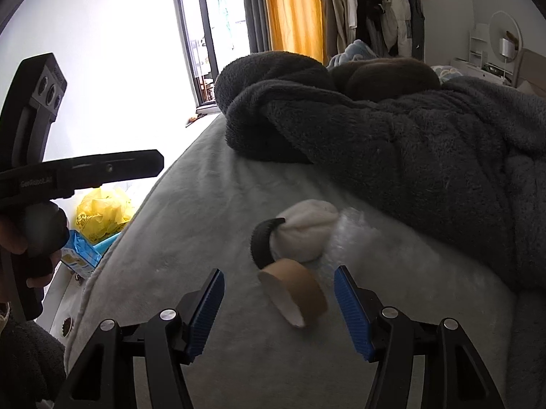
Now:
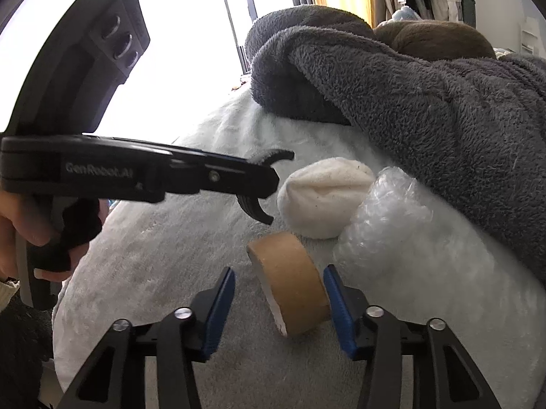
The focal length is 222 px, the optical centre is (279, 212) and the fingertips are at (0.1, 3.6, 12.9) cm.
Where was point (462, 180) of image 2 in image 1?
[406, 202]
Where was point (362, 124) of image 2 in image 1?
[325, 167]
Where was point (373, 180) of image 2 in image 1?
[338, 217]
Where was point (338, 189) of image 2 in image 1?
[313, 226]
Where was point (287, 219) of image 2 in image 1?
[279, 252]
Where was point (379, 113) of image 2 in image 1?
[338, 158]
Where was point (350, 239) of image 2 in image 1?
[329, 261]
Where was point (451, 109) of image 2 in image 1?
[395, 149]
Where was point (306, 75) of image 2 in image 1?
[277, 127]
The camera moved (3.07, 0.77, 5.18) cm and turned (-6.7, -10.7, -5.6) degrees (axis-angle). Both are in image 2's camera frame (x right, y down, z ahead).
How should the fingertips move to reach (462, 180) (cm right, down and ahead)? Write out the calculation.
In image 1: (406, 202)
Lens distortion: too large to triangulate
Depth by eye ≈ 13.3 cm
Right of the camera ≈ 15.0 cm
Down from the camera ≈ -2.7 cm
Offset = (right, down, depth) − fingertips = (15.0, -2.7, 13.3) − (0.1, 3.6, 12.9) = (14.9, -6.3, 0.4) cm
Between the fingers? no
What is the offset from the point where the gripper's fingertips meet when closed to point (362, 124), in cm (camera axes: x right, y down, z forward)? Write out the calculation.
In image 1: (325, 167)
Lens distortion: too large to triangulate
Depth by eye ≈ 19.4 cm
Right of the camera ≈ 8.2 cm
Down from the camera ≈ -8.7 cm
Offset = (right, down, depth) − fingertips = (8.2, -8.7, 19.4) − (0.1, 3.6, 12.9) = (8.1, -12.3, 6.5) cm
Between the fingers? no
